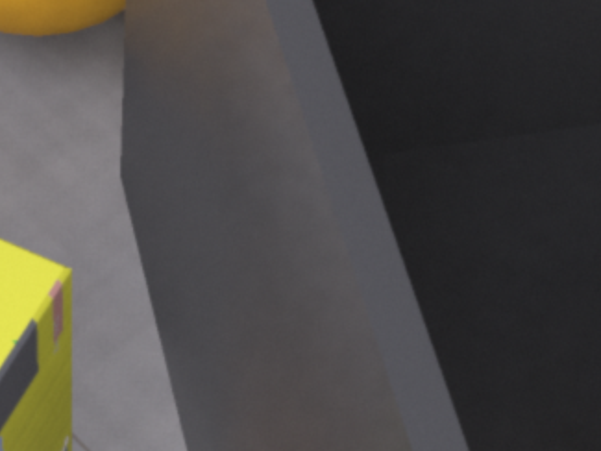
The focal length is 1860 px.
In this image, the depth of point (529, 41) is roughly 46.3 cm.
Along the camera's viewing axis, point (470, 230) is 47.3 cm out.
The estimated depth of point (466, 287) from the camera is 46.2 cm.
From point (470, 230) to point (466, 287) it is 1.8 cm.
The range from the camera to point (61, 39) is 50.3 cm.
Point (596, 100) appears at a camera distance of 49.0 cm.
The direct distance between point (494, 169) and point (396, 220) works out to 3.2 cm.
